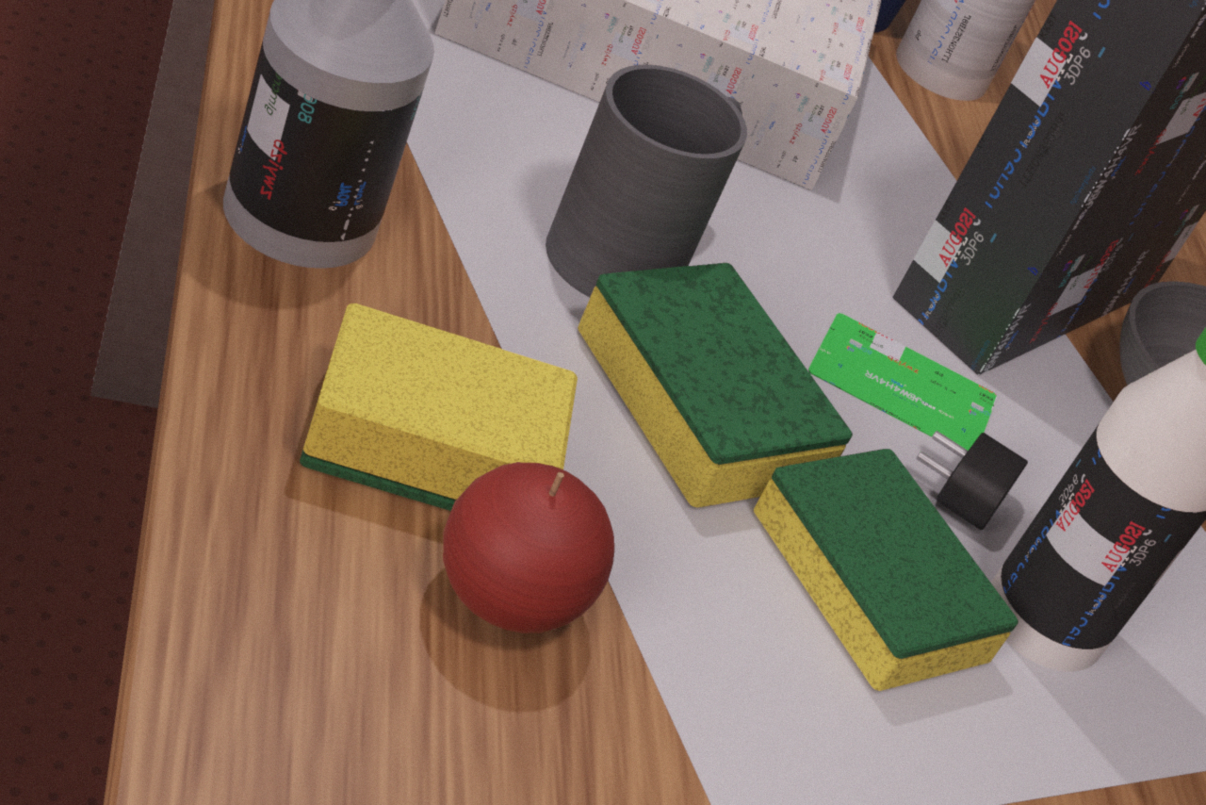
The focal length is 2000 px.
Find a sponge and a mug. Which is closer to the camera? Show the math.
Sponge: at (431, 409), depth ≈ 76.9 cm
Mug: at (643, 179), depth ≈ 86.4 cm
Depths: 76.9 < 86.4
Answer: sponge
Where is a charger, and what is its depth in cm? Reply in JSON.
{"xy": [976, 477], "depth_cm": 86.7}
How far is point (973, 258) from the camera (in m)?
0.944
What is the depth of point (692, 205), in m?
0.877
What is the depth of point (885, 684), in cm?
78.5
